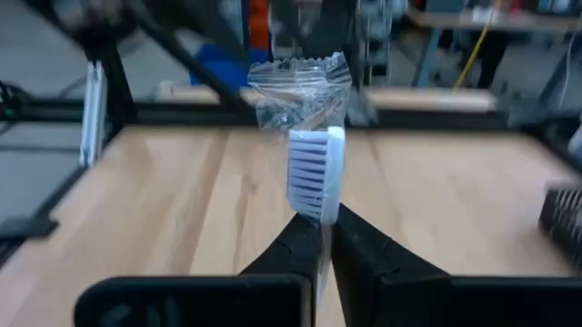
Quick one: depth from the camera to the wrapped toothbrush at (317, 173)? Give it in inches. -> Approximately 3.5 inches
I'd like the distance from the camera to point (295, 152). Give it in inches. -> Approximately 3.6 inches
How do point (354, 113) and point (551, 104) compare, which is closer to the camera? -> Point (354, 113)
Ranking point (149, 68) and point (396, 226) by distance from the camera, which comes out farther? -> Point (149, 68)
